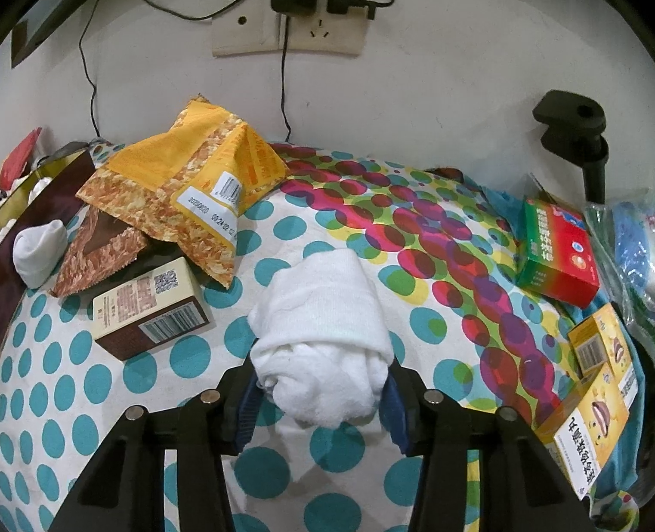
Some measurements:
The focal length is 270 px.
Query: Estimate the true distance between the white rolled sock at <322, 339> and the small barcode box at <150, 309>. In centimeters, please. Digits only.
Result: 8.3
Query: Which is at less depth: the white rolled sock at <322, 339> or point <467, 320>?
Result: white rolled sock at <322, 339>
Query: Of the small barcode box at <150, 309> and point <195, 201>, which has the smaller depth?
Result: small barcode box at <150, 309>
